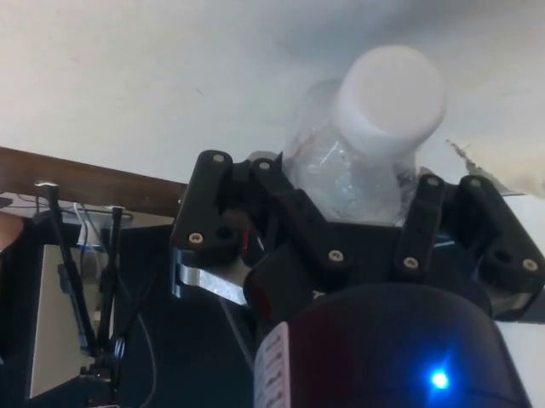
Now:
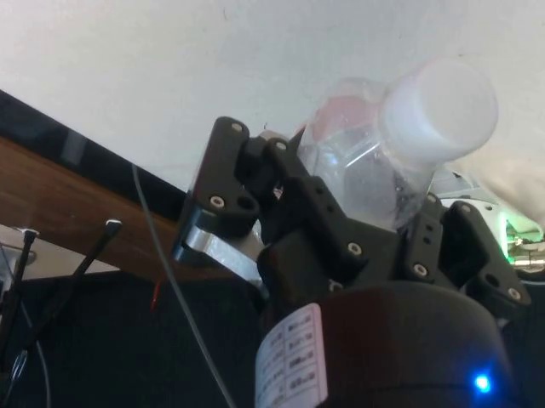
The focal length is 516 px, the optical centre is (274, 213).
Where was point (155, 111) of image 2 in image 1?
[174, 153]
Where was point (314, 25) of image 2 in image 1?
[309, 91]
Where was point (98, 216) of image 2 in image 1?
[170, 198]
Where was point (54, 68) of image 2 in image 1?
[60, 135]
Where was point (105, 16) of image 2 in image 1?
[81, 102]
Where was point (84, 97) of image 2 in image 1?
[101, 149]
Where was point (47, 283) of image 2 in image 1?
[152, 230]
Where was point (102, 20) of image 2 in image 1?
[81, 105]
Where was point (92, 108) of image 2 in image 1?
[113, 154]
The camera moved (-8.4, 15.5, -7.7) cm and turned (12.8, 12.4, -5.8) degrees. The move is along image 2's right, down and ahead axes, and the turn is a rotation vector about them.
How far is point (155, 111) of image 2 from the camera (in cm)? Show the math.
Match in image 1: (174, 153)
Lens distortion: small
Without the rotation = (174, 153) rotated by (-12.8, -12.4, 5.8) degrees = (53, 252)
Parallax in y = 252 - 111 = 141 px
Pixels from centre = 252 - 213 = 39 px
Depth = (focal length × move down - pixels from centre × move ahead) / parallax = (516 × 15.5 - 39 × (-7.7)) / 141 = (7998 - (-300.3)) / 141 = 8298.3 / 141 = 58.9 cm
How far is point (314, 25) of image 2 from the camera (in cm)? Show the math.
Match in image 1: (309, 91)
Lens distortion: small
Without the rotation = (309, 91) rotated by (-12.8, -12.4, 5.8) degrees = (203, 207)
Parallax in y = 207 - 25 = 182 px
Pixels from centre = 207 - 213 = -6 px
Depth = (focal length × move down - pixels from centre × move ahead) / parallax = (516 × 15.5 - (-6) × (-7.7)) / 182 = (7998 - 46.2) / 182 = 7951.8 / 182 = 43.7 cm
